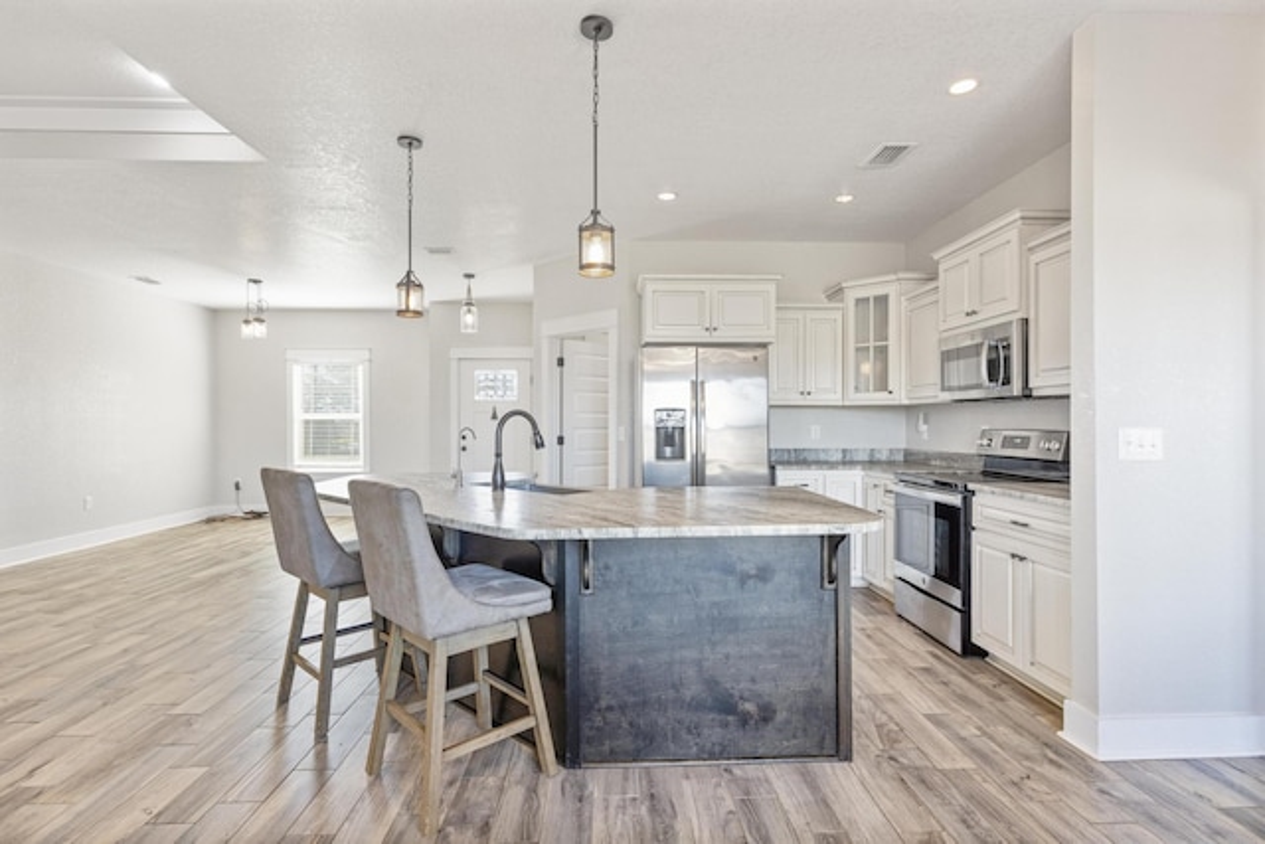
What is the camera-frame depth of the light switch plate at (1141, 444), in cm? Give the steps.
Opposite edges: (1118, 444), (1164, 444)
Actual span across the line of sight ~ 16.1 cm
Span in pixels = 1164 - 1118 = 46 px
Focal length ~ 660 px
Depth = focal length * actual span / span in pixels = 660 * 16.1 / 46 = 231.0 cm
